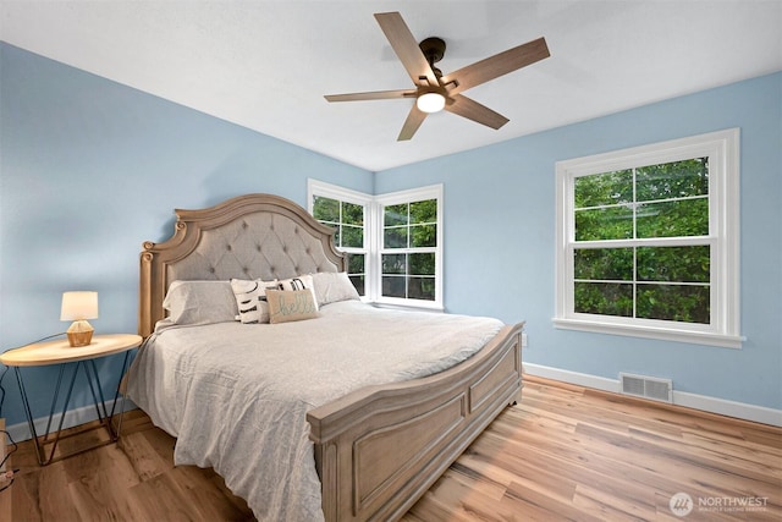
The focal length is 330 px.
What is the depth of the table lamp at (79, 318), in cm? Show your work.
Edges: (78, 291), (78, 347)
Real size ≈ 33.6 cm
Apparent size = 347 − 291 = 56 px
Depth = focal length × real size ÷ apparent size = 330 × 33.6 ÷ 56 = 198.0 cm
